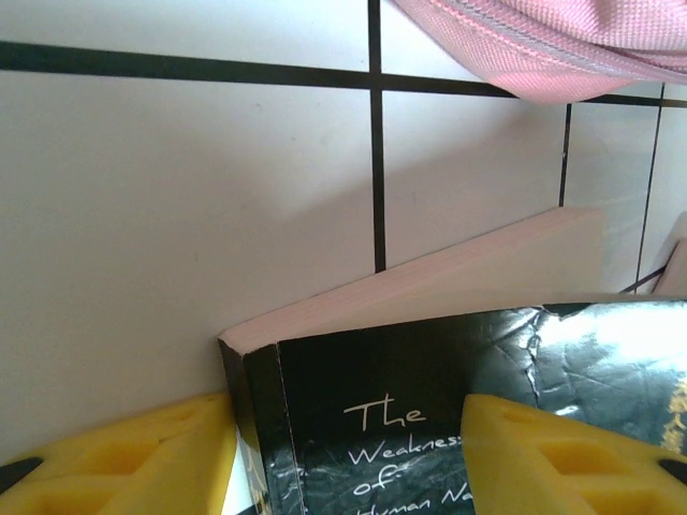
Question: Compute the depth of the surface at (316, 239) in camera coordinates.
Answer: 9.9 cm

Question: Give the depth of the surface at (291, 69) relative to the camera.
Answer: 8.7 cm

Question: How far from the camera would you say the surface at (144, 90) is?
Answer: 7.1 cm

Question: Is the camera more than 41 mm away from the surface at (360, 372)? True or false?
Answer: true

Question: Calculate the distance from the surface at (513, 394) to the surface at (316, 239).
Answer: 6.2 cm

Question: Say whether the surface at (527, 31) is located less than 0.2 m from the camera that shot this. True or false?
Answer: true

